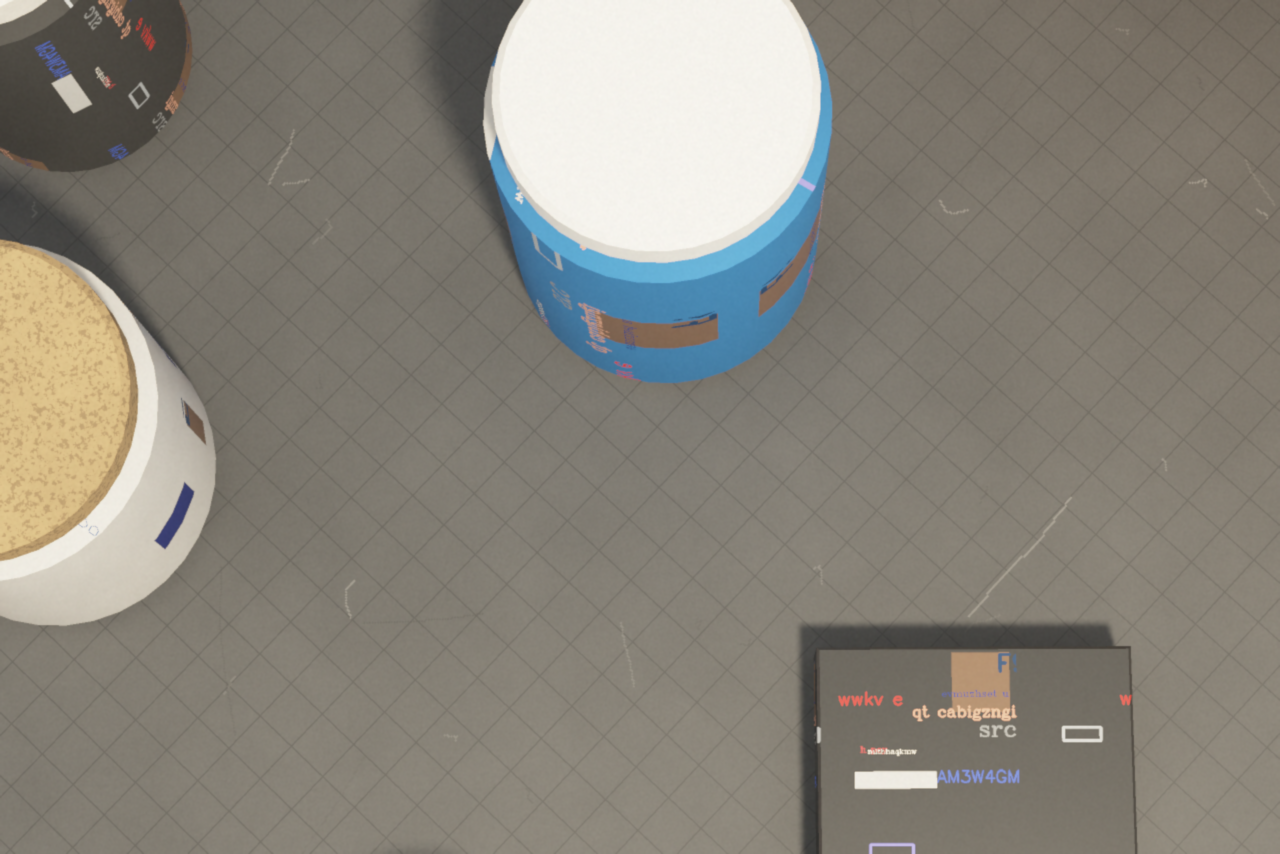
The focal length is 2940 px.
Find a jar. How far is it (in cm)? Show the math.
Location: (661, 175)
Opposite edges: (498, 191), (823, 191)
Span in the image = 823 - 498 = 325 px
True span ≈ 8.1 cm
Distance = focal length * true span / span in the image = 2940 * 8.1 / 325 = 73.3 cm
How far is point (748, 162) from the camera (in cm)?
70.8
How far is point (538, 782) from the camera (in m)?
0.826
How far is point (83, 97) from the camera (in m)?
0.801
